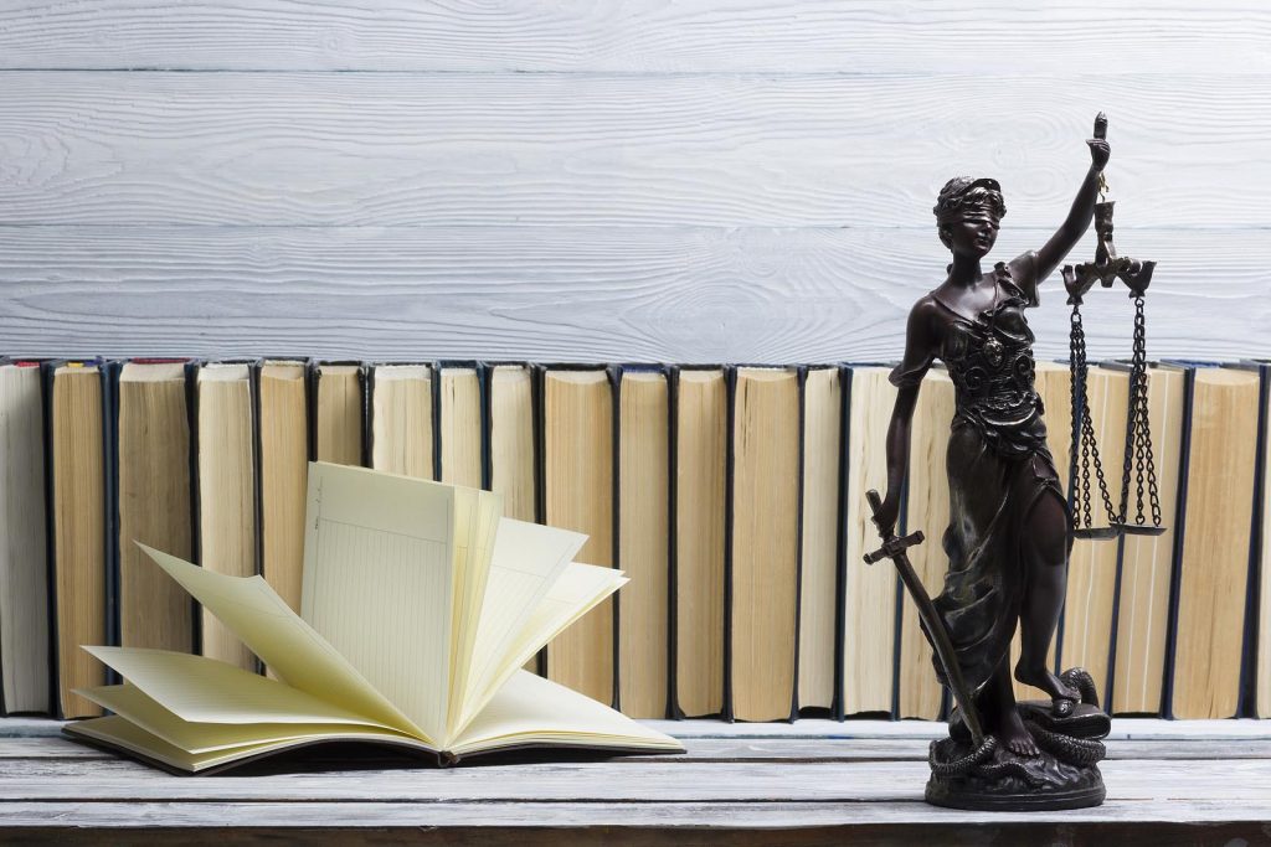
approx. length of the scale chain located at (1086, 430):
11.2 cm
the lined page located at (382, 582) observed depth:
108.3 cm
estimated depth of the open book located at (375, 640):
108.0 cm
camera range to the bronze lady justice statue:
99.1 cm
